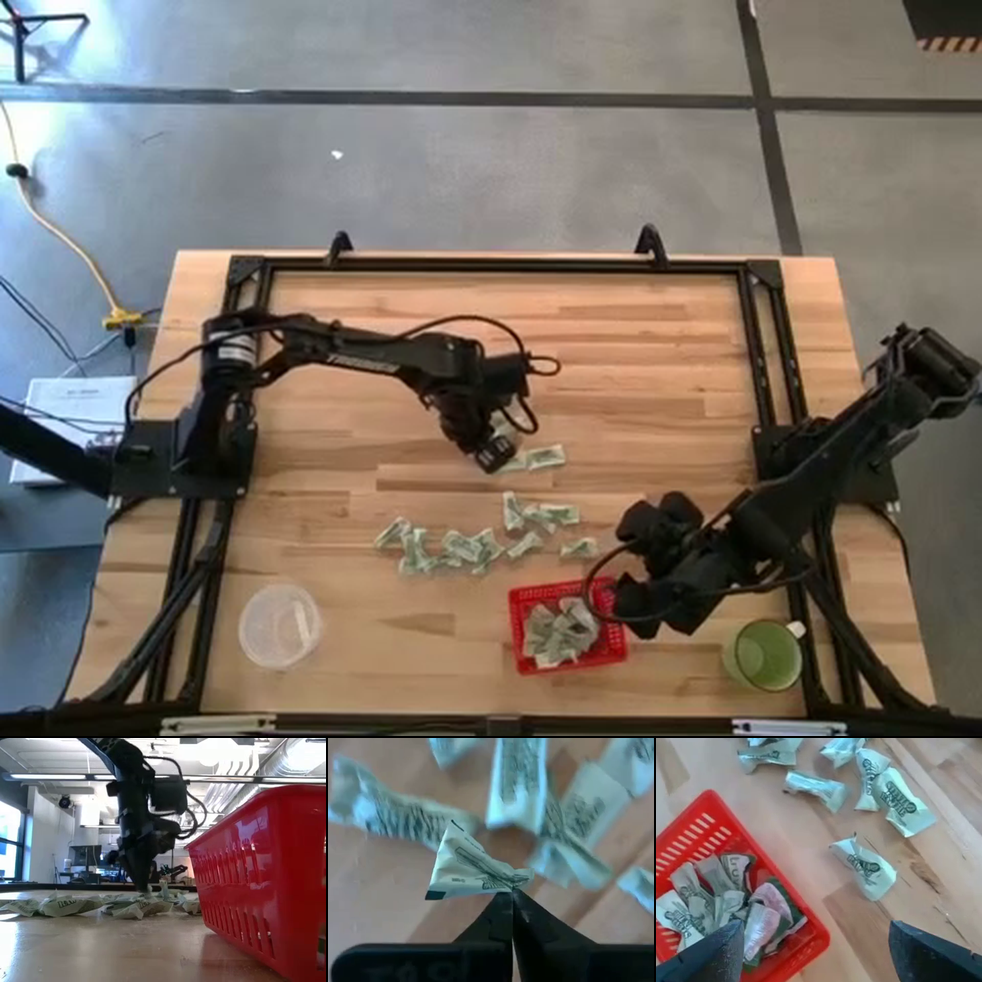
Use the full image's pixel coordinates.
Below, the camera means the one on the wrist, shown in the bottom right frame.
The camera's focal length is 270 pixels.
Report fingertip-to-basket at (675,843) range. Give it in centimeters. A rough figure will do. -> 17 centimetres
